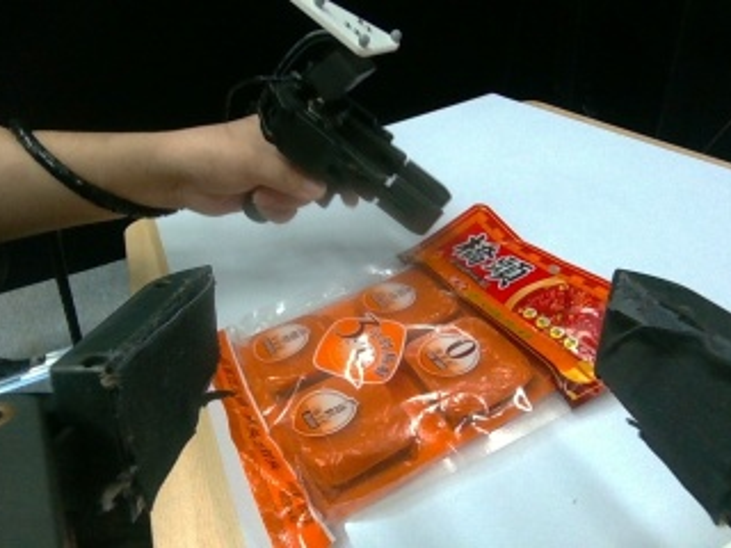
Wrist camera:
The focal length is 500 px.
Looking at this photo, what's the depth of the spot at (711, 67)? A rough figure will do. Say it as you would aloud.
one hundred thirty-four centimetres

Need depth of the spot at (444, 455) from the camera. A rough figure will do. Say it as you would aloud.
twenty-six centimetres

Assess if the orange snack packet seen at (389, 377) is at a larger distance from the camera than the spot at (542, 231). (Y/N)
N

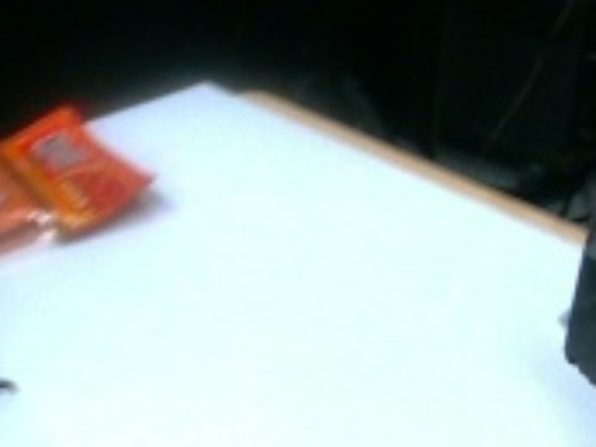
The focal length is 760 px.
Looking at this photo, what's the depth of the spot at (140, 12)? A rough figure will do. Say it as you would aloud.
one hundred forty-three centimetres

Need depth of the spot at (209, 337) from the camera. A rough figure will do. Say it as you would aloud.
forty-four centimetres

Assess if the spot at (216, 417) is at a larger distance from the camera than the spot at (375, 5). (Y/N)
N

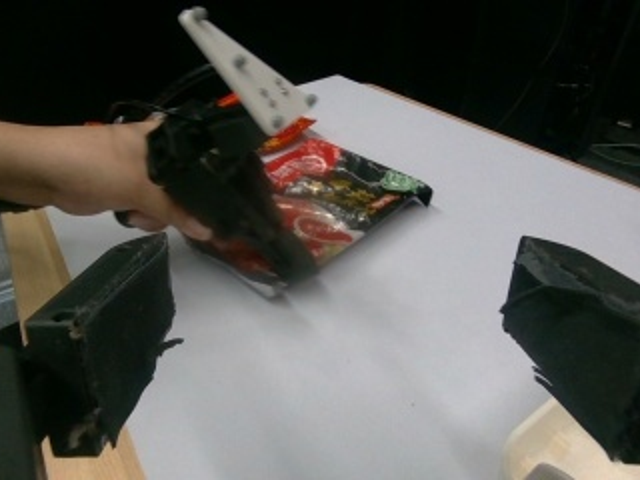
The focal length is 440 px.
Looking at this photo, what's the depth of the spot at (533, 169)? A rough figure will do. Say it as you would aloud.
forty-nine centimetres

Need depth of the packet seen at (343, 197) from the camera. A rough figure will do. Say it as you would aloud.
forty-one centimetres

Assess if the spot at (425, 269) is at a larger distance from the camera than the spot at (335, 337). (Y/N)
Y

